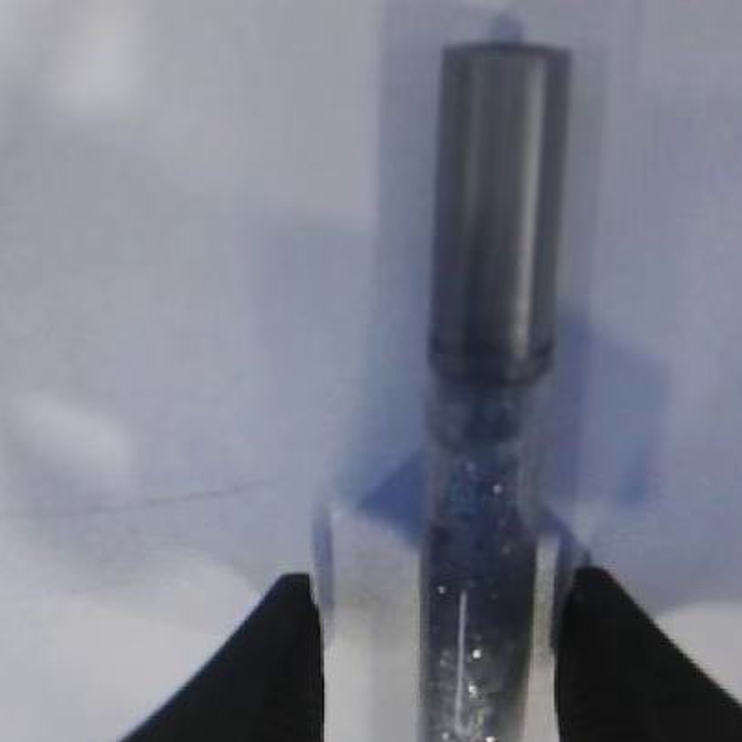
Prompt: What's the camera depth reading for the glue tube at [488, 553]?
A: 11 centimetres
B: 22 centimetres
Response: A: 11 centimetres

